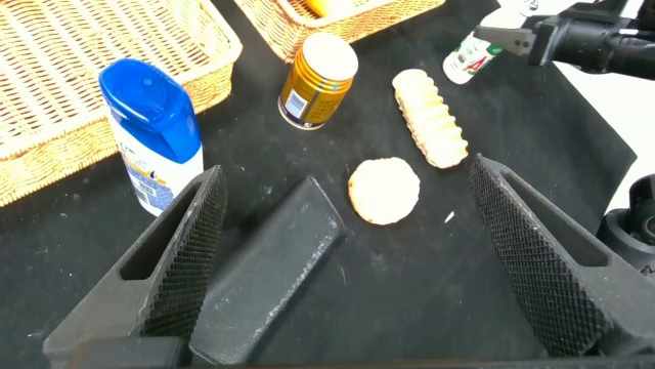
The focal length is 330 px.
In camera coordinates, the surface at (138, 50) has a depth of 34.6 cm.
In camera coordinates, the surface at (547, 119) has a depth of 58.3 cm.
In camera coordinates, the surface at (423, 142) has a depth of 43.3 cm.
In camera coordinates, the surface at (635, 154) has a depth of 64.5 cm.
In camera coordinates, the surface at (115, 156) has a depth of 30.4 cm.
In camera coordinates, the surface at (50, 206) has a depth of 27.1 cm.
